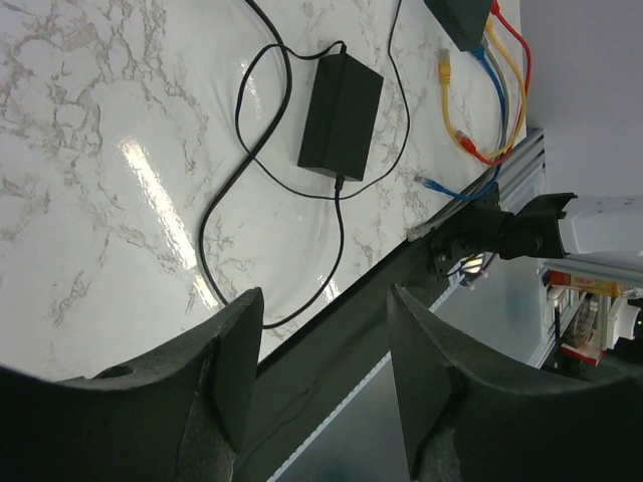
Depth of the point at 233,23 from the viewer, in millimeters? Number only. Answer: 312
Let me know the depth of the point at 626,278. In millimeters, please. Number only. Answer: 763
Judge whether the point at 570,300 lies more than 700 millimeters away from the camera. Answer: yes
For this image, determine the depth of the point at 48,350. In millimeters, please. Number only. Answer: 266
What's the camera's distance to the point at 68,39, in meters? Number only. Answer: 0.244
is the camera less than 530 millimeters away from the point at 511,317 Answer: no
